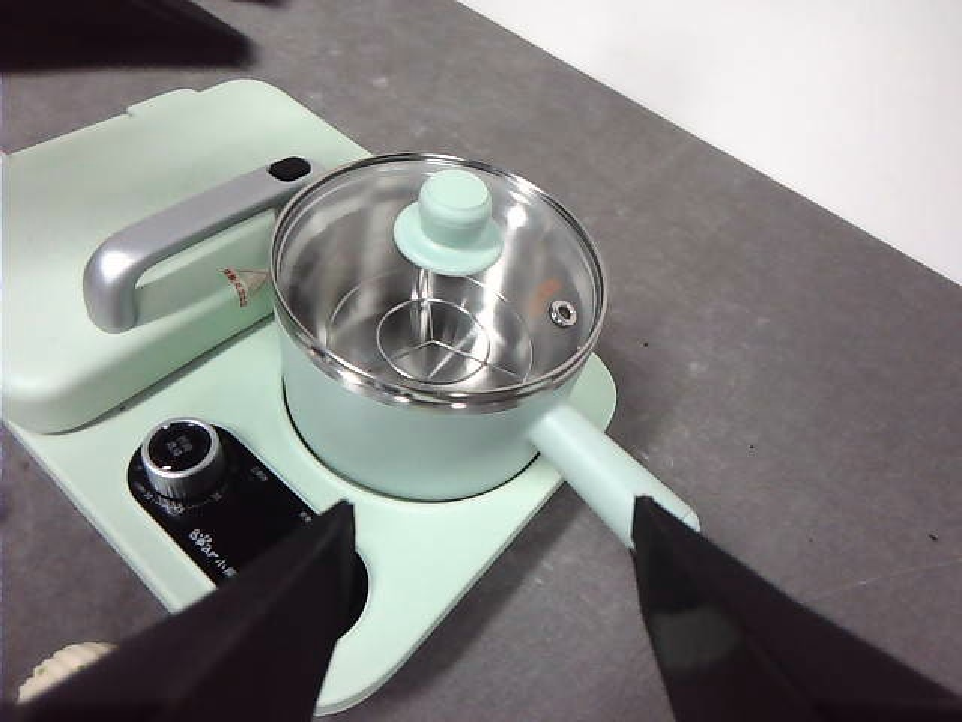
(1) I want to know how far the knob at pixel (182, 455) is from the camera. (Unit: cm)
Solution: Around 30.9 centimetres
(2) How far should you strafe to line up with the knob at pixel (182, 455), in cm?
Solution: 14.1 centimetres left
